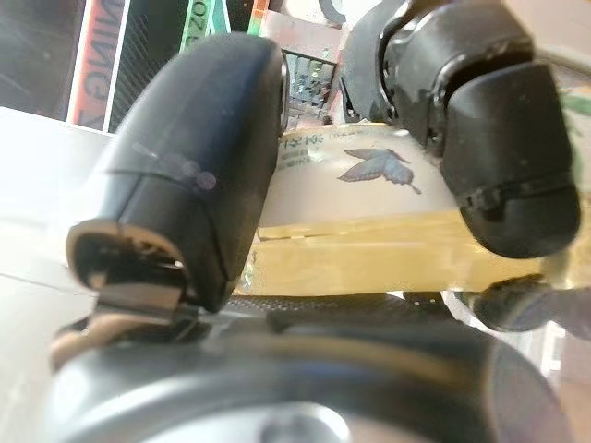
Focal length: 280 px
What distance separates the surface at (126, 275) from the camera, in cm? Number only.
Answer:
5.4
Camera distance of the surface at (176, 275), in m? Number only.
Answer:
0.054
